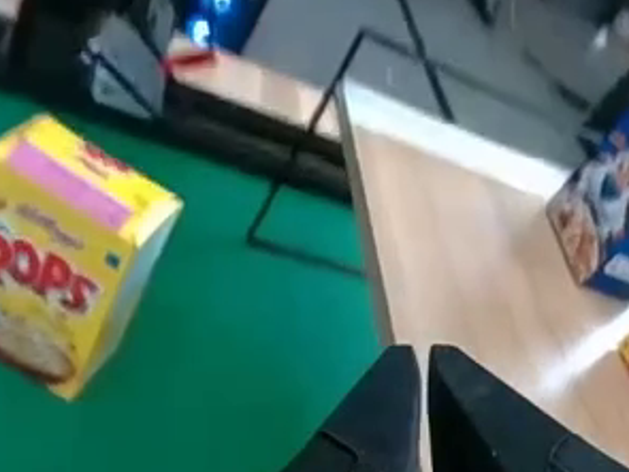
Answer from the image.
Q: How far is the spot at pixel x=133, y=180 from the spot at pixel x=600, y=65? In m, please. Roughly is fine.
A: 4.4
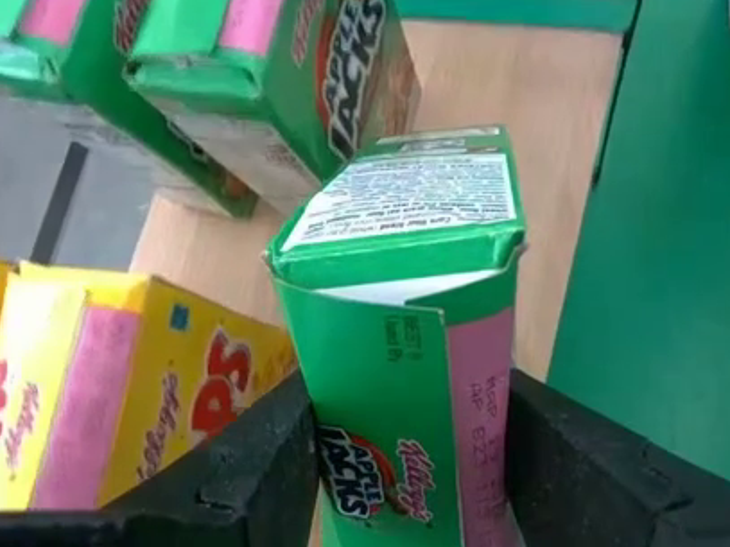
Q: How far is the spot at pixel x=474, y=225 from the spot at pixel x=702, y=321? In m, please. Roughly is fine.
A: 0.3
